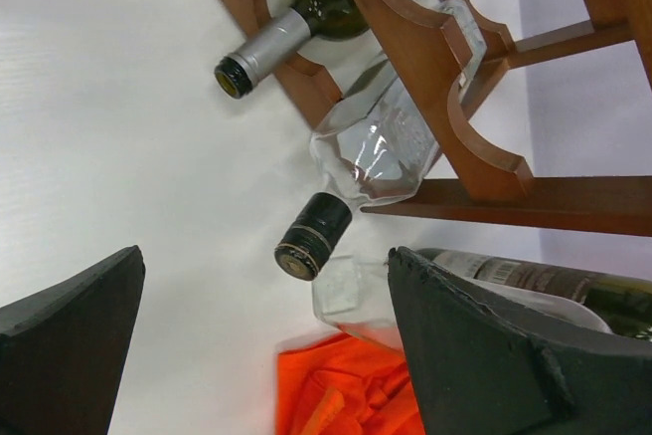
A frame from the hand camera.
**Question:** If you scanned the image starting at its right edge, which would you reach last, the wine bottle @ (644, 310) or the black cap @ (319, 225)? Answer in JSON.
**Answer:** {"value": "the black cap"}

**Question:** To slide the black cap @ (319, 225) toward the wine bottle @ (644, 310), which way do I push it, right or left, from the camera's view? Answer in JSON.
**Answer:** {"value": "right"}

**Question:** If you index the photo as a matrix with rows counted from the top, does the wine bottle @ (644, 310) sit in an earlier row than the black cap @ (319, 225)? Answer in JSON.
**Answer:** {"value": "no"}

